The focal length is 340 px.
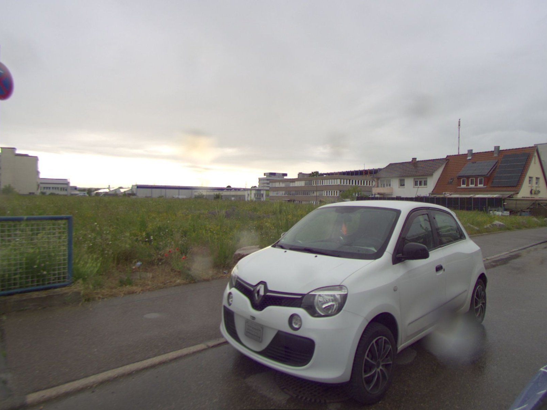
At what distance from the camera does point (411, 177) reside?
54.6 meters

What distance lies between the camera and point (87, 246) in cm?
685

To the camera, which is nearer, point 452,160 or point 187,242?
point 187,242

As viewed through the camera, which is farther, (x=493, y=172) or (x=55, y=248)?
(x=493, y=172)

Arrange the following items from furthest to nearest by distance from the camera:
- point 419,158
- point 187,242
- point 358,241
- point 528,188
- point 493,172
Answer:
point 419,158, point 493,172, point 528,188, point 187,242, point 358,241

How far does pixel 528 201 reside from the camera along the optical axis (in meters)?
37.3

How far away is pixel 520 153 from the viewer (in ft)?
143

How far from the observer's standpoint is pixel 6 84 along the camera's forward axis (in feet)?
13.1

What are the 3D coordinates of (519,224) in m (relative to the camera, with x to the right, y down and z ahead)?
(16.02, 1.23, 21.88)

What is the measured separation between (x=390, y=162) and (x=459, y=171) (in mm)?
14755

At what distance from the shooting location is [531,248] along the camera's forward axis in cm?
1200

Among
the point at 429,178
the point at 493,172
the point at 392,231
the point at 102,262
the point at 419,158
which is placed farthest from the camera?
the point at 419,158

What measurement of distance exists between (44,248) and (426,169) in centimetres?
5500

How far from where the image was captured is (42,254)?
16.2ft

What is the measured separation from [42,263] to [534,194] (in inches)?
2064

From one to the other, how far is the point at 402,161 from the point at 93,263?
61.3 meters

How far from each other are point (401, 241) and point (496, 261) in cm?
694

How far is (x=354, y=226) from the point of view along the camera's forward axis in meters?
4.62

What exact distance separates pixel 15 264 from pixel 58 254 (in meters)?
0.54

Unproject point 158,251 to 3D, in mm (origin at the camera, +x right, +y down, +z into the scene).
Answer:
(-2489, 975, 7422)

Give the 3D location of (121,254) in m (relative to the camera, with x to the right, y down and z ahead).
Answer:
(-3.13, 0.97, 7.04)

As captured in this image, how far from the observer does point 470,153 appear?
164 feet
